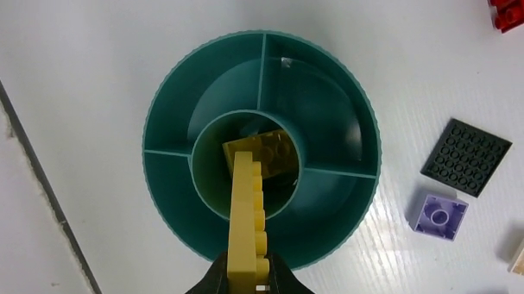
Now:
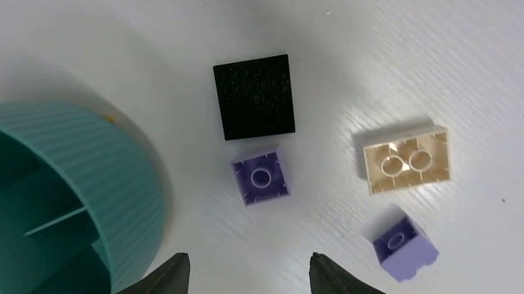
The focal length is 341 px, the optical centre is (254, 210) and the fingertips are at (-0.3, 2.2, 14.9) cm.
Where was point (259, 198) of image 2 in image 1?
[427, 231]
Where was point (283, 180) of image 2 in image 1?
[455, 228]
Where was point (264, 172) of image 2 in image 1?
[445, 215]
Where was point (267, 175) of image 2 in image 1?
[445, 218]
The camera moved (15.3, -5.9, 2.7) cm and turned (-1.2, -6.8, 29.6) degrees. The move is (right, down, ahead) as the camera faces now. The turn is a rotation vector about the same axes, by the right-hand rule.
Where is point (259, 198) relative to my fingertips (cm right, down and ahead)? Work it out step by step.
In image 1: (427, 231)
Lens distortion: small
With the camera's turn undone = (427, 231) rotated by (1.2, 6.8, -29.6) degrees = (465, 120)
Parallax in x = 465 - 259 = 206 px
Pixels from centre = 465 - 254 = 211 px
Depth = (focal length × move right - pixels from centre × move ahead) / parallax = (341 × 15.3 - 211 × 2.7) / 206 = (5217.3 - 569.7) / 206 = 4647.6 / 206 = 22.6 cm
Right of the camera = (x - centre x) × depth / focal length = (259 - 254) × 22.6 / 341 = 0.3 cm
Down from the camera = (y - centre y) × depth / focal length = (198 - 210) × 22.6 / 341 = -0.8 cm
From the fingertips = (right, down, depth) - fingertips = (0.3, -0.8, 22.6) - (-0.3, 2.2, 14.9) = (0.6, -3.0, 7.7) cm
Between the fingers? no
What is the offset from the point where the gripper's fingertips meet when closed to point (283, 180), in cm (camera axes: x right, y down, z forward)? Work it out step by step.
In image 1: (455, 228)
Lens distortion: small
With the camera's turn undone = (455, 228) rotated by (1.2, 6.8, -29.6) degrees = (492, 101)
Parallax in x = 492 - 283 = 209 px
Pixels from centre = 492 - 254 = 238 px
Depth = (focal length × move right - pixels from centre × move ahead) / parallax = (341 × 15.3 - 238 × 2.7) / 209 = (5217.3 - 642.6) / 209 = 4574.7 / 209 = 21.9 cm
Right of the camera = (x - centre x) × depth / focal length = (283 - 254) × 21.9 / 341 = 1.9 cm
Down from the camera = (y - centre y) × depth / focal length = (180 - 210) × 21.9 / 341 = -1.9 cm
From the fingertips = (right, down, depth) - fingertips = (1.9, -1.9, 21.9) - (-0.3, 2.2, 14.9) = (2.2, -4.1, 7.0) cm
Between the fingers? no
